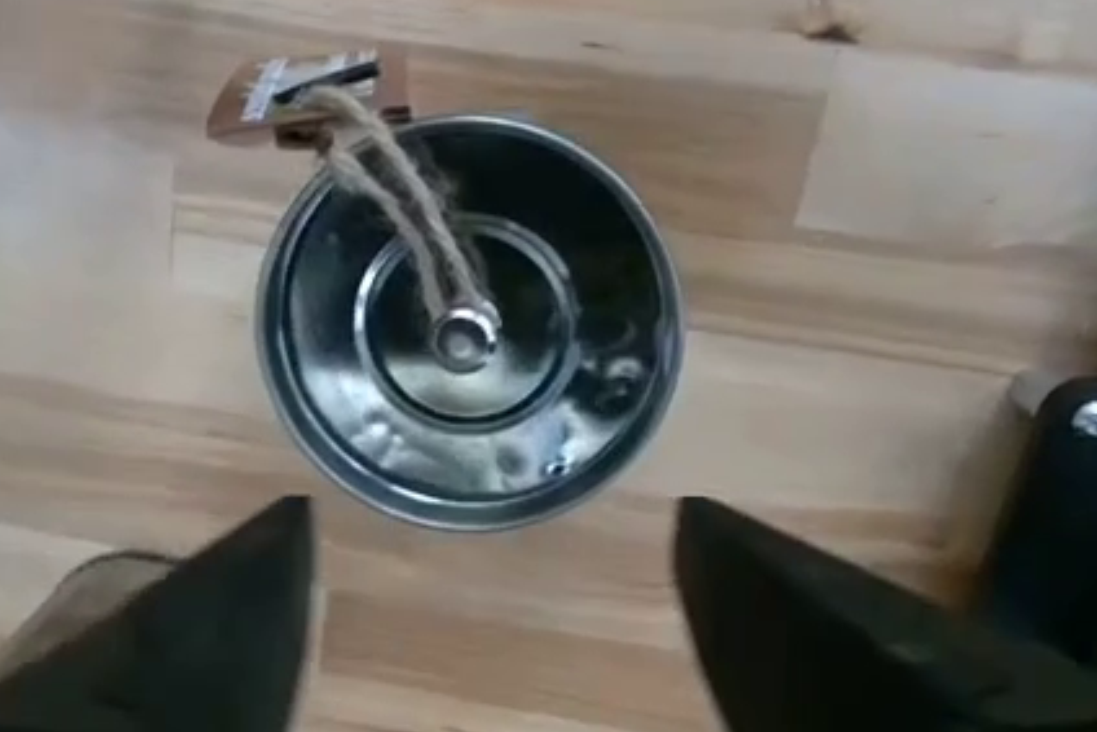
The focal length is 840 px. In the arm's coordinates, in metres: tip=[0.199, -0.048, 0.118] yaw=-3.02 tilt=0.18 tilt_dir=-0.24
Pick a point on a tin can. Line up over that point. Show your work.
Tin can: at (467, 329)
Spot straight below the gripper: (532, 410)
Gap right in the image ≈ -0.011 m
Gap up in the image ≈ 0.016 m
Image right, in the arm's axes = (cos(yaw), sin(yaw)) = (cos(-3.02), sin(-3.02)) = (-0.993, -0.121)
Image up, in the arm's axes = (-sin(yaw), cos(yaw)) = (0.121, -0.993)
Move = gap right * image right + gap up * image up = -0.011 * (-0.993, -0.121) + 0.016 * (0.121, -0.993) = (0.013, -0.015) m
Goal = tip + move = (0.199, -0.048) + (0.013, -0.015) = (0.212, -0.063) m
Distance to move = sqrt(0.013^2 + (-0.015)^2) = 0.01985 m
Already lined up (within 0.02 m)? 0.01985 < 0.02, so yes
